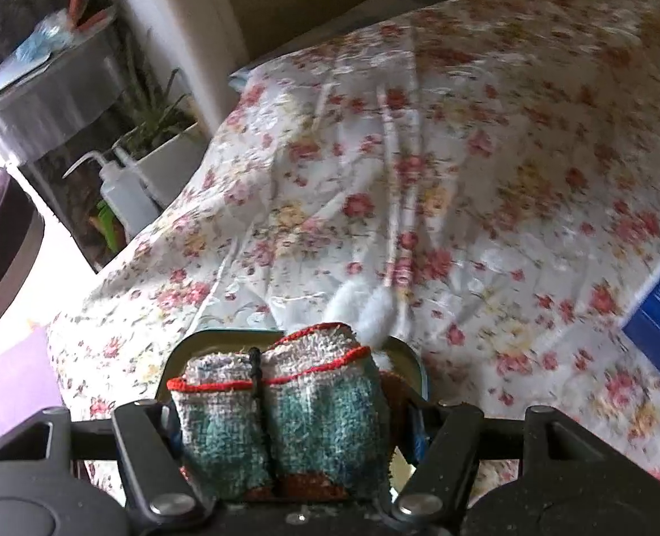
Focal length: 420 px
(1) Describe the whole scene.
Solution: A white fabric printed with red, pink and yellow flowers covers most of the view, with a folded cloth and a shallow tray-like container at the bottom between black gripper jaws. At the upper left are a potted plant and a white squeeze bottle with a bent spout. Part of a blue object shows at the right edge.
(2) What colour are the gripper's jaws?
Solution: Black
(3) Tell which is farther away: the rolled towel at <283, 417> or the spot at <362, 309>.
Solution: spot at <362, 309>
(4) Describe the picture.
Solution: A black gripper is at a folded green and white cloth with red trim, in front of a tray-like object on a floral fabric.
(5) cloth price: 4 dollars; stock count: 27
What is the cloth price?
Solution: The cloth price is 4 dollars.
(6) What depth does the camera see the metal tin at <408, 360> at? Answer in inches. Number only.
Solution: 11.2
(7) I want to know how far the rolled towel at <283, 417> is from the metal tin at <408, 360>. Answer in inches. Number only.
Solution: 8.0
